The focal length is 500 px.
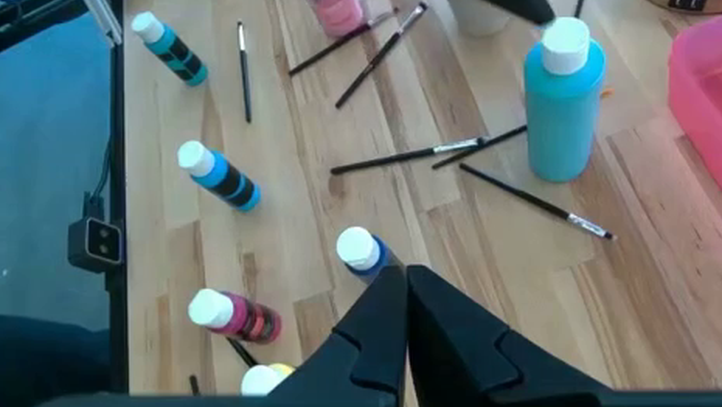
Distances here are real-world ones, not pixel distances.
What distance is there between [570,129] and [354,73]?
0.265m

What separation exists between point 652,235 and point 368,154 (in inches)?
10.14

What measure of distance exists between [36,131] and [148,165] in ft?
5.772

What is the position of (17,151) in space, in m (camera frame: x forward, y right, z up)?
(1.985, -1.359, 0.206)

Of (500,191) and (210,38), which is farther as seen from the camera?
(210,38)

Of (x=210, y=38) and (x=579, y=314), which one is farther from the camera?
(x=210, y=38)

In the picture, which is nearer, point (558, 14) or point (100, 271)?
point (558, 14)

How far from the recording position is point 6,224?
1.837 meters

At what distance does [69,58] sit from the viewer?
211.5 centimetres

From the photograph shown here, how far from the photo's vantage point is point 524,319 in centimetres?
40.0

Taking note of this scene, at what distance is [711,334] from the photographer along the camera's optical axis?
0.355 metres

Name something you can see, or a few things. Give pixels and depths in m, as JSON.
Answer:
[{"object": "teal bottle", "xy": [564, 101], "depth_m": 0.316}]

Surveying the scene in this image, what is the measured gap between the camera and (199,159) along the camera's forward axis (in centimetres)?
44.0

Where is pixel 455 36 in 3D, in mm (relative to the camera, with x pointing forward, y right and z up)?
(521, 99, 174)

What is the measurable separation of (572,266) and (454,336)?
36.7cm

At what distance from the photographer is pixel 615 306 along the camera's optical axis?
15.03 inches

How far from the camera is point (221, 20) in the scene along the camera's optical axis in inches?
25.39

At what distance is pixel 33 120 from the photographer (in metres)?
2.027
